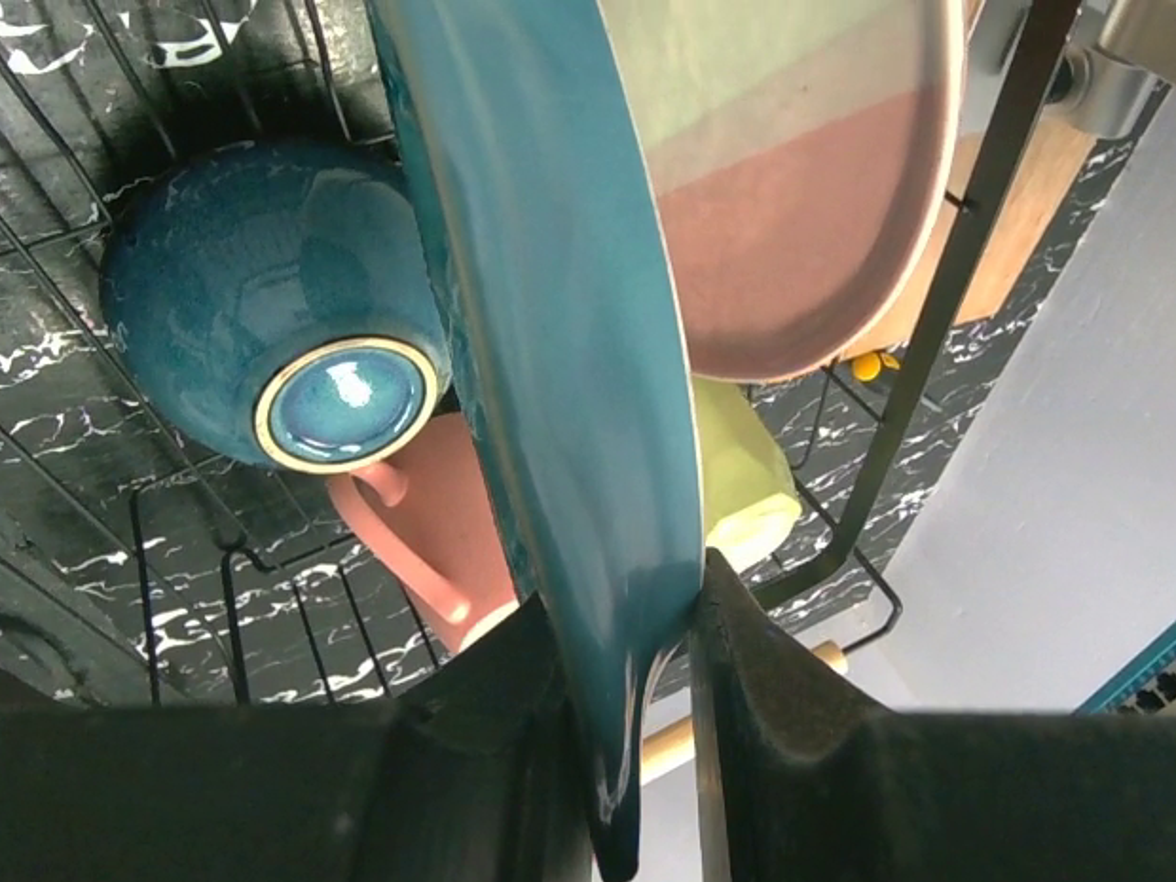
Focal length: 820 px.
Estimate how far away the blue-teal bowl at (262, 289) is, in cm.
25.9
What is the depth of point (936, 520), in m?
0.928
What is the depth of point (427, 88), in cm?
9.1
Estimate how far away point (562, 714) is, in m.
0.080
